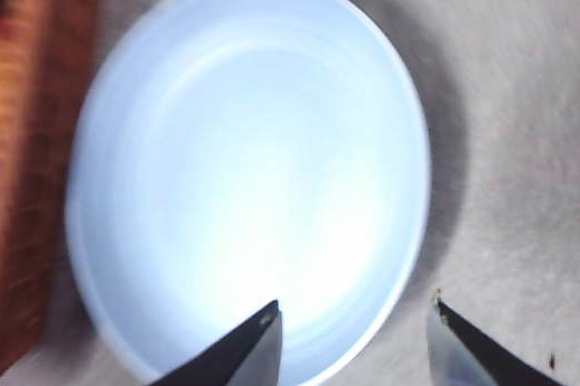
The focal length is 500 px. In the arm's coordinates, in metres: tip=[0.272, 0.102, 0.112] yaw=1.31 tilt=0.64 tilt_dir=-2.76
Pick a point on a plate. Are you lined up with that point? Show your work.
Plate: pixel (251, 160)
Where the gripper would land if lowered vertically: (453, 314)
Error right in the image ≈ -0.104 m
Error up in the image ≈ 0.075 m
Image right, in the arm's axes = (cos(yaw), sin(yaw)) = (cos(1.31), sin(1.31)) = (0.258, 0.966)
Image up, in the arm's axes = (-sin(yaw), cos(yaw)) = (-0.966, 0.258)
Move = error right × image right + error up × image up = -0.104 × (0.258, 0.966) + 0.075 × (-0.966, 0.258) = (-0.099, -0.081) m
Target = tip + move = (0.272, 0.102) + (-0.099, -0.081) = (0.173, 0.021) m
Length of the move = √((-0.099)² + (-0.081)²) = 0.128 m
Lined up (within 0.02 m)? 0.128 ≥ 0.02, so no
